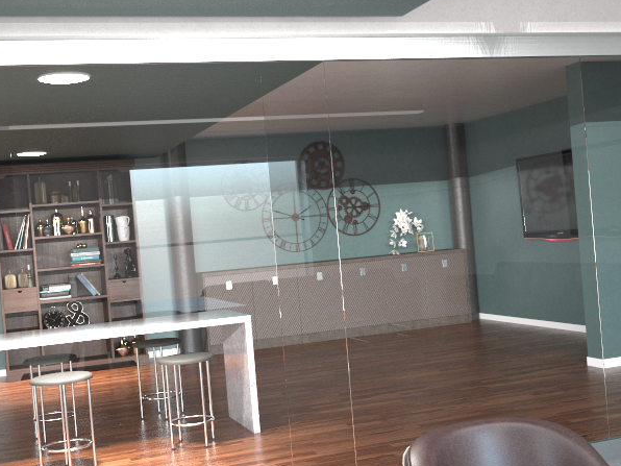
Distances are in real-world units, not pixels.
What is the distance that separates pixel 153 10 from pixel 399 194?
128 cm

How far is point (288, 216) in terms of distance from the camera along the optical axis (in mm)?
3797

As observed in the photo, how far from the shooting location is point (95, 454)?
11.6ft

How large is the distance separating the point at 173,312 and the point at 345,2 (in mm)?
1371

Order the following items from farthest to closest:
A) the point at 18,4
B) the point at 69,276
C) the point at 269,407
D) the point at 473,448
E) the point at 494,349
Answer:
the point at 494,349 > the point at 269,407 > the point at 69,276 > the point at 18,4 > the point at 473,448

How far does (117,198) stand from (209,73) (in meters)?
0.62

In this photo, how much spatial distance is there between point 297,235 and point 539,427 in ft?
6.71

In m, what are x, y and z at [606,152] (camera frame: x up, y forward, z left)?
(0.38, 4.32, -1.39)

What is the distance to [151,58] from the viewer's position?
3.61 meters

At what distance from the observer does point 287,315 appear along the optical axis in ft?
12.4

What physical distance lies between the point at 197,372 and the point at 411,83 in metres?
1.52

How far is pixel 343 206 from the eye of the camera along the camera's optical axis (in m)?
3.88

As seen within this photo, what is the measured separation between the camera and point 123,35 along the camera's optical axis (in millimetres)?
3516

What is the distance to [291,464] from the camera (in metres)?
3.78

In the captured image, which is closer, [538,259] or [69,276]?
[69,276]

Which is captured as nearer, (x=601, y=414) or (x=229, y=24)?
(x=229, y=24)

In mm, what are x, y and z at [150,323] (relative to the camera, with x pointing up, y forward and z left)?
(-353, 3604, 622)

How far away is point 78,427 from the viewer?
3506 mm

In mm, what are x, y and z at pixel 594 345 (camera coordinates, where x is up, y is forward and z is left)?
(-523, 4275, -1319)

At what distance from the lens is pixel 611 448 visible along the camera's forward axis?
14.0 feet

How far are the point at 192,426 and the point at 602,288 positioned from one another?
2.01 m

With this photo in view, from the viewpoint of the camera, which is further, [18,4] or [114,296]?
[114,296]

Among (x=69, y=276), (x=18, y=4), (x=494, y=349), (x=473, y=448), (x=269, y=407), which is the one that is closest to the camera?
(x=473, y=448)
